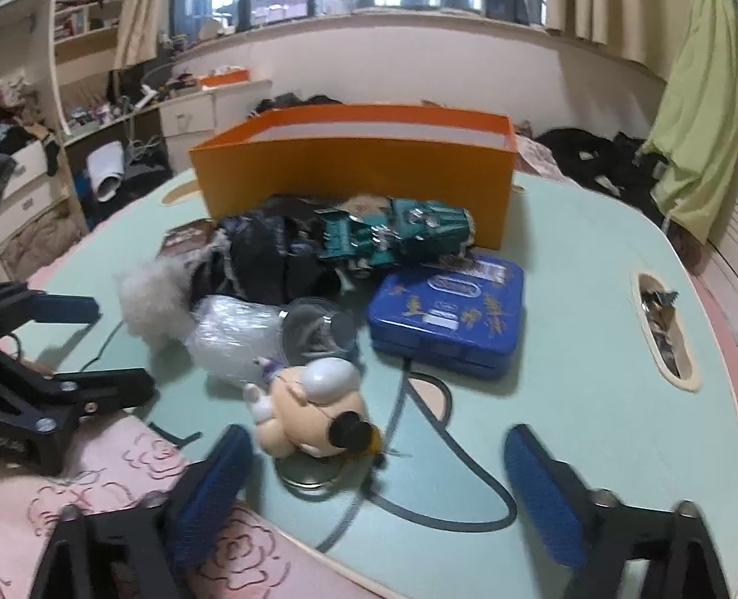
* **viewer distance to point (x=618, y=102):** 0.961 m
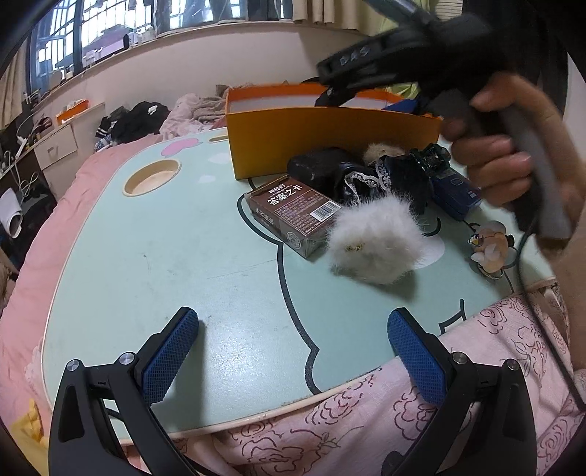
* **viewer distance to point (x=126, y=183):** 0.203 m
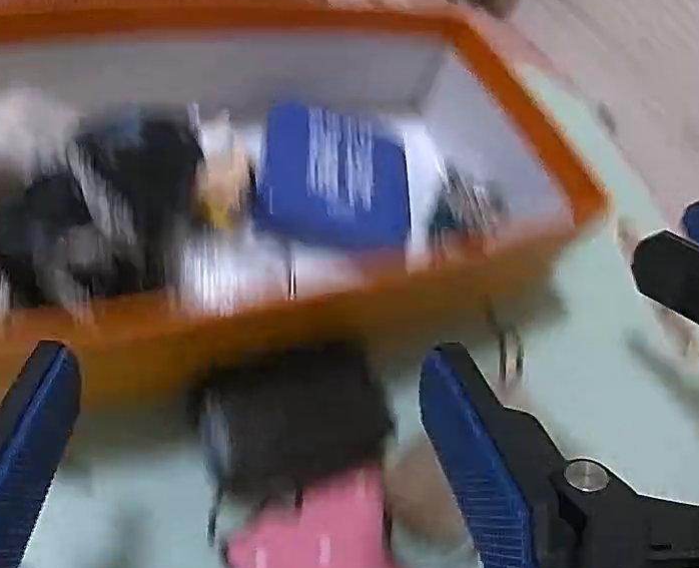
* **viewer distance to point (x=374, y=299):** 0.178 m
